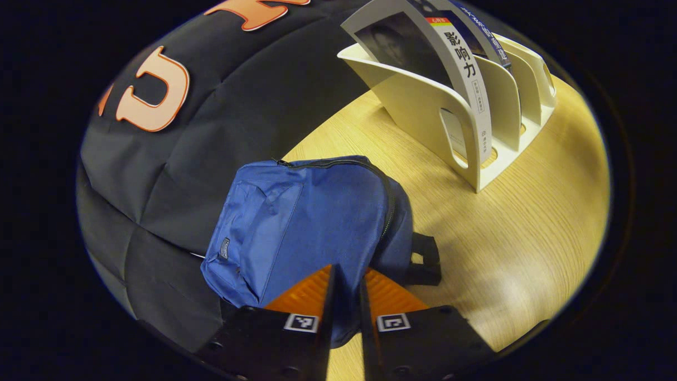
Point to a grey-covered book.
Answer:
(431, 46)

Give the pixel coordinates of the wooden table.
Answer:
(516, 240)

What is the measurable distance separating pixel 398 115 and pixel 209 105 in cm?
46.3

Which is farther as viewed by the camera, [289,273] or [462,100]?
[289,273]

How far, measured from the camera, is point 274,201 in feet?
0.803

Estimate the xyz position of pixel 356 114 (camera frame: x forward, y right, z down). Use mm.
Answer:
(428, 47, -229)

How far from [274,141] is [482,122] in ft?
1.729

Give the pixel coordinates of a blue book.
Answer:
[478, 31]

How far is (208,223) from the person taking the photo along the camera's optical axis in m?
0.536

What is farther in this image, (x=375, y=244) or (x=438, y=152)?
(x=438, y=152)

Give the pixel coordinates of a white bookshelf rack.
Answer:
(509, 101)

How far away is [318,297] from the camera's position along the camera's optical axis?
8.8cm

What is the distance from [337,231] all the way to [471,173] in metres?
0.152

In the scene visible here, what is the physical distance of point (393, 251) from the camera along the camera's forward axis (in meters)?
0.140

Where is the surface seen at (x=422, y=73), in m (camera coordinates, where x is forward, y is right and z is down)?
(0.132, 0.087, -0.139)

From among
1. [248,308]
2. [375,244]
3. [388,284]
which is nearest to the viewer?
[248,308]

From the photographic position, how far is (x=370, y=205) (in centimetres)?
14.9

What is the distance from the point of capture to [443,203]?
0.608 feet

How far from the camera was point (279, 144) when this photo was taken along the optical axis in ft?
1.717

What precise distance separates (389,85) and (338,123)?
0.313m

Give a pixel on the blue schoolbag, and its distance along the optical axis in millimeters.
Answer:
(298, 223), 198 millimeters

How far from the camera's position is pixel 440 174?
8.03 inches
